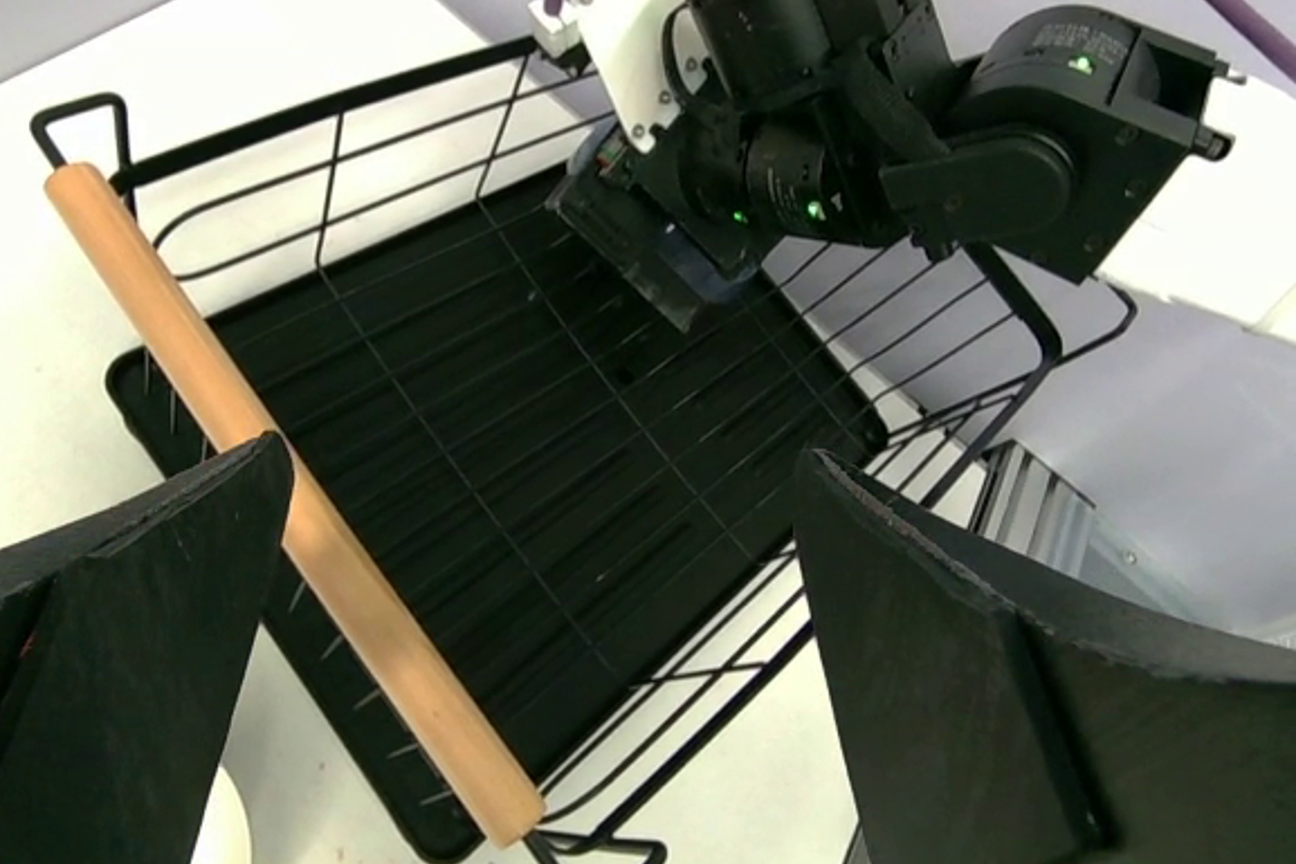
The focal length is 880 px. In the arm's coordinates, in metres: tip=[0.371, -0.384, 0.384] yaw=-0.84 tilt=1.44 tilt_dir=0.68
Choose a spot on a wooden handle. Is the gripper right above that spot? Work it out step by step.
Wooden handle: at (356, 591)
Going straight down, the gripper lands at: (384, 639)
Gap right in the picture: about -0.010 m
Gap up in the picture: about 0.013 m
Picture right, in the arm's axes = (cos(yaw), sin(yaw)) = (cos(-0.84), sin(-0.84)) = (0.667, -0.745)
Picture up, in the arm's axes = (-sin(yaw), cos(yaw)) = (0.745, 0.667)
Move = gap right * picture right + gap up * picture up = -0.010 * (0.667, -0.745) + 0.013 * (0.745, 0.667) = (0.003, 0.016) m
Goal = tip + move = (0.371, -0.384) + (0.003, 0.016) = (0.374, -0.368) m
Distance to move = sqrt(0.003^2 + 0.016^2) = 0.016 m
Lined up (within 0.02 m)? 0.016 < 0.02, so yes
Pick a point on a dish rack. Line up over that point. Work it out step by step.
Dish rack: at (560, 467)
Going straight down, the gripper lands at: (384, 639)
Gap right in the picture: about 0.124 m
Gap up in the picture: about 0.158 m
Picture right, in the arm's axes = (cos(yaw), sin(yaw)) = (cos(-0.84), sin(-0.84)) = (0.667, -0.745)
Picture up, in the arm's axes = (-sin(yaw), cos(yaw)) = (0.745, 0.667)
Move = gap right * picture right + gap up * picture up = 0.124 * (0.667, -0.745) + 0.158 * (0.745, 0.667) = (0.200, 0.013) m
Goal = tip + move = (0.371, -0.384) + (0.200, 0.013) = (0.571, -0.371) m
Distance to move = sqrt(0.200^2 + 0.013^2) = 0.200 m
Lined up to begin with (within 0.02 m)? 0.200 >= 0.02, so no
